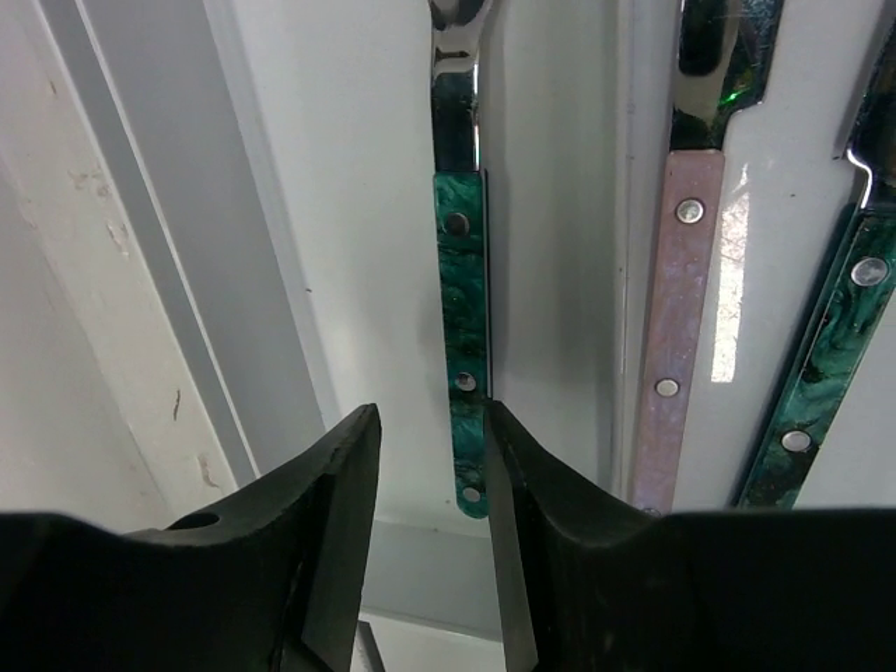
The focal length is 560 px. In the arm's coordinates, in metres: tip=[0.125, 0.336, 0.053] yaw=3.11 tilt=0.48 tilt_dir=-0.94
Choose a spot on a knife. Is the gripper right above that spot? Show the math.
Knife: pixel (725, 41)
Going straight down, the gripper lands at: (447, 384)
Offset right in the picture: about 0.057 m
Offset up in the picture: about 0.088 m
Picture right, in the arm's axes = (cos(yaw), sin(yaw)) = (cos(3.11), sin(3.11)) = (-1.000, 0.032)
Picture up, in the arm's axes = (-sin(yaw), cos(yaw)) = (-0.032, -1.000)
Move = offset right * picture right + offset up * picture up = 0.057 * (-1.000, 0.032) + 0.088 * (-0.032, -1.000) = (-0.060, -0.086) m
Goal = tip + move = (0.125, 0.336) + (-0.060, -0.086) = (0.065, 0.250) m
Distance to move = sqrt((-0.060)^2 + (-0.086)^2) = 0.105 m
Lined up (within 0.02 m)? 0.105 >= 0.02, so no
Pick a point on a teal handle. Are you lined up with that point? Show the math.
Teal handle: pixel (462, 223)
Going straight down, the gripper lands at: (447, 384)
Offset right in the picture: about 0.005 m
Offset up in the picture: about 0.048 m
Picture right, in the arm's axes = (cos(yaw), sin(yaw)) = (cos(3.11), sin(3.11)) = (-1.000, 0.032)
Picture up, in the arm's axes = (-sin(yaw), cos(yaw)) = (-0.032, -1.000)
Move = offset right * picture right + offset up * picture up = 0.005 * (-1.000, 0.032) + 0.048 * (-0.032, -1.000) = (-0.007, -0.048) m
Goal = tip + move = (0.125, 0.336) + (-0.007, -0.048) = (0.118, 0.288) m
Distance to move = sqrt((-0.007)^2 + (-0.048)^2) = 0.049 m
Lined up (within 0.02 m)? 0.049 >= 0.02, so no
